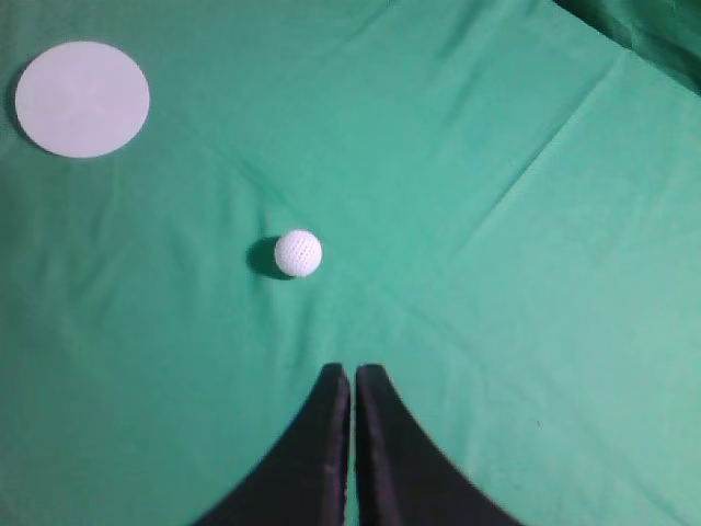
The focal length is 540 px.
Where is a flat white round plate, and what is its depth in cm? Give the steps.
Position in the image: (82, 99)
Endpoints: (14, 99), (150, 99)
Apparent size = 150 − 14 = 136 px
Real size ≈ 12.9 cm
Distance from the camera = focal length × real size / apparent size = 540 × 12.9 / 136 = 51.2 cm
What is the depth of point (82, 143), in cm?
51.6
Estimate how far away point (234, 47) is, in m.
0.564
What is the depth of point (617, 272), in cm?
48.6
